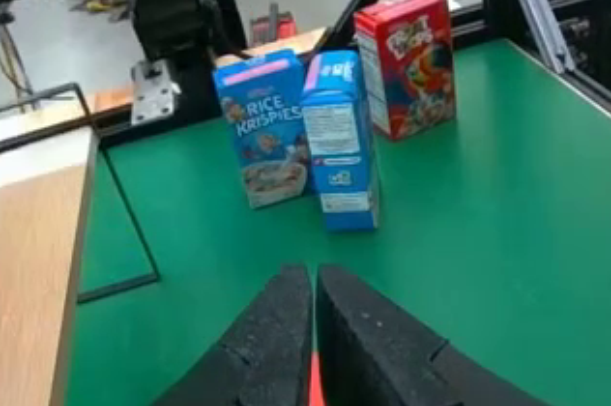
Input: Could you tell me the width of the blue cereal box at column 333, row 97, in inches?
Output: 1.9 in
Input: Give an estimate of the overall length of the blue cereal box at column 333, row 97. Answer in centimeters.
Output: 13.9 cm
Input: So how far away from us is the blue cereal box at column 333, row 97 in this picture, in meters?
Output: 0.440 m
